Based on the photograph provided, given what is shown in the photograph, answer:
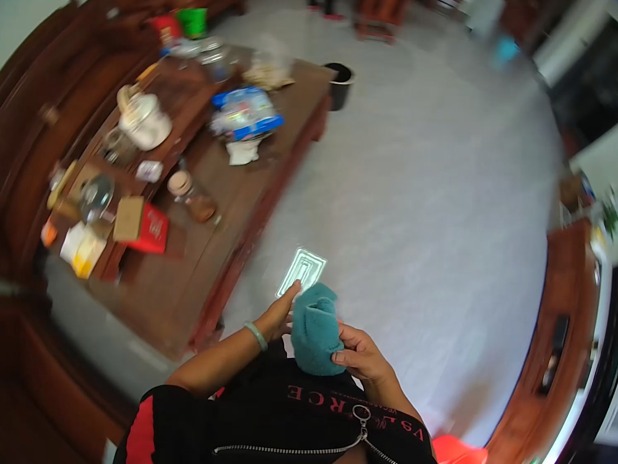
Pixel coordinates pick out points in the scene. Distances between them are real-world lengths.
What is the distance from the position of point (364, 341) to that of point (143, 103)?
85.1cm

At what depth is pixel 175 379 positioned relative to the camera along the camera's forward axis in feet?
0.973

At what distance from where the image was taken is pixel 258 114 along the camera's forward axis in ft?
2.506

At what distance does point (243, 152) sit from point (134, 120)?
1.322 ft

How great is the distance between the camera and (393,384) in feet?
1.131

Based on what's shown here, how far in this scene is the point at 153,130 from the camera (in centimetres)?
65.1

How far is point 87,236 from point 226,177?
0.533 m

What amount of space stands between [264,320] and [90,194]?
665 mm

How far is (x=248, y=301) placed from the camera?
4.327 ft

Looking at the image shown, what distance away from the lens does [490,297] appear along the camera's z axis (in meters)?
1.284

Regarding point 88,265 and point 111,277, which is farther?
point 111,277

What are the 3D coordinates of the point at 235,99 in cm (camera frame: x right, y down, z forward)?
(-26.4, -48.0, 80.8)

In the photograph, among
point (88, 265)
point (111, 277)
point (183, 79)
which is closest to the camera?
point (88, 265)

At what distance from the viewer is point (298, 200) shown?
1442 millimetres

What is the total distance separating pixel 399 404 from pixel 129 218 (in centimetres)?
76.5

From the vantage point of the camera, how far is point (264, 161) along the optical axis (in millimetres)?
898

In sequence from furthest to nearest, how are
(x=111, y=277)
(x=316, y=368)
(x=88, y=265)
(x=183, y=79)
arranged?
(x=183, y=79)
(x=111, y=277)
(x=88, y=265)
(x=316, y=368)

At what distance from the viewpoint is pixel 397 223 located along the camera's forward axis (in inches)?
55.34

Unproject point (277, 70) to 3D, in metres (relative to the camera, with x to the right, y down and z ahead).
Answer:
(-0.126, -0.654, 0.877)

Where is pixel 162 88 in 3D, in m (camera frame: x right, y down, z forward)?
(-0.601, -0.594, 0.797)

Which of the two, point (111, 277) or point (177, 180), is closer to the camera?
point (177, 180)

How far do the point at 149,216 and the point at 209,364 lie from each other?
1.670ft
